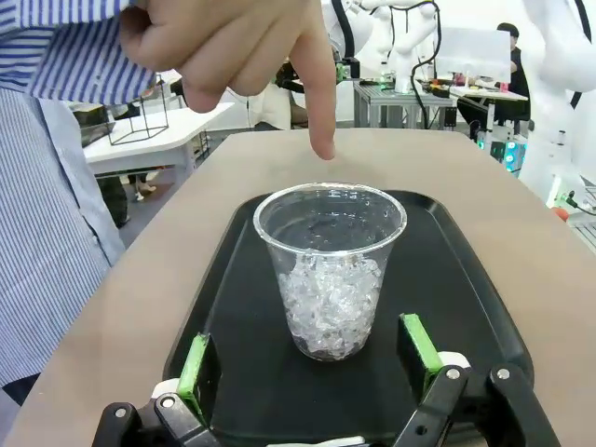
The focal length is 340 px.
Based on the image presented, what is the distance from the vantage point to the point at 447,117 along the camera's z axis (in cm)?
218.7

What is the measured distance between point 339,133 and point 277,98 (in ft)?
5.401

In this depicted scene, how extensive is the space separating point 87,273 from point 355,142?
56.9 centimetres

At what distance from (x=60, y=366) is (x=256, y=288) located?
201 mm

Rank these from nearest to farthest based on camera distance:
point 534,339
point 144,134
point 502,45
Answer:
point 534,339, point 144,134, point 502,45

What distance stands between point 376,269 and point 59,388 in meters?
0.267

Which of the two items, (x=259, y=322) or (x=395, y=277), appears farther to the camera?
(x=395, y=277)

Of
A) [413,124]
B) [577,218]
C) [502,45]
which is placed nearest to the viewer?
[577,218]

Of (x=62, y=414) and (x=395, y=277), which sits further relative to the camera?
(x=395, y=277)

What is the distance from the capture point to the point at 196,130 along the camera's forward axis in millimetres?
859

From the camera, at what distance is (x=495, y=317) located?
0.852ft

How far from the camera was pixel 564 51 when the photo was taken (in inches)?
16.73

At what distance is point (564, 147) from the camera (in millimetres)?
563

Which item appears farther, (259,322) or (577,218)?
(577,218)

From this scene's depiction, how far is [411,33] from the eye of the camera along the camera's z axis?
6.349 ft

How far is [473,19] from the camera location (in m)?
2.986

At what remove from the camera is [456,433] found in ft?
0.568

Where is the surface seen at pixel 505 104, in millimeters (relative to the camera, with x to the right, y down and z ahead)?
(1726, -1188, 2390)

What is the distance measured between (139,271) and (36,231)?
0.130 m

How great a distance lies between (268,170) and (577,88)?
65.1cm

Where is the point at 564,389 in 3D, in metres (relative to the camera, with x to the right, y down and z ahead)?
(0.206, 0.118, 0.191)

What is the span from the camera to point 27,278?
271 millimetres

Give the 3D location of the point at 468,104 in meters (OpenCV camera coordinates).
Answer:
(1.324, -1.115, 2.359)
